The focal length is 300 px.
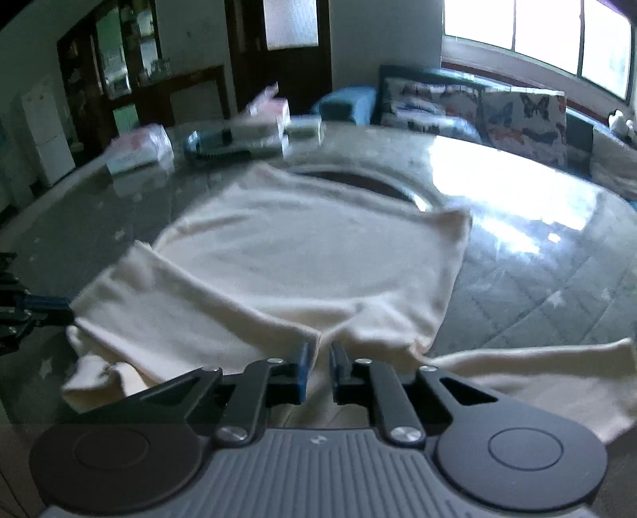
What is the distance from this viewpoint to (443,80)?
1.47 m

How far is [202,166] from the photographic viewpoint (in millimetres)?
433

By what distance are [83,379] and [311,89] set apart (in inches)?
98.65

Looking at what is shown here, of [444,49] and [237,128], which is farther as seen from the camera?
[444,49]

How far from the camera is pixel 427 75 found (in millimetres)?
1491

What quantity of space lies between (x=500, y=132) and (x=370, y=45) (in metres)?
1.05

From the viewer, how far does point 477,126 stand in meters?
1.48

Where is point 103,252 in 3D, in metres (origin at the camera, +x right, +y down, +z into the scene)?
(-0.258, -0.029, 0.285)

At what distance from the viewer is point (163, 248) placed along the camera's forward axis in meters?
0.28

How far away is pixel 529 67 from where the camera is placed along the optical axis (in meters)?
1.54

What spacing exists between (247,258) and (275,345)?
0.11 meters

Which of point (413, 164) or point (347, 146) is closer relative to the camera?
point (413, 164)

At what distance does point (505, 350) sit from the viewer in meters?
0.16

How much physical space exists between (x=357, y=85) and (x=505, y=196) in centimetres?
190.9

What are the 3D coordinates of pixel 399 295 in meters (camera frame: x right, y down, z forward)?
(0.061, 0.015, 0.217)

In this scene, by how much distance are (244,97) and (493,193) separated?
2572 millimetres

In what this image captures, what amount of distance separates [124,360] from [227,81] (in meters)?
2.65

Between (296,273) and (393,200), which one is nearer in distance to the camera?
(296,273)

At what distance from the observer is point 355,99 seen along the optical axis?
1.30m

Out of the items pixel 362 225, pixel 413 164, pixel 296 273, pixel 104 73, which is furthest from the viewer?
pixel 104 73

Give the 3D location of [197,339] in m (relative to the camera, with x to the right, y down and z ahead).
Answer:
(-0.082, 0.043, 0.185)

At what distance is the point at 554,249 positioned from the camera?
0.25m

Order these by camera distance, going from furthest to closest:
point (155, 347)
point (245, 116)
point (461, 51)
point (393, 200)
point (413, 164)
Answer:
point (461, 51) > point (245, 116) > point (413, 164) > point (393, 200) > point (155, 347)
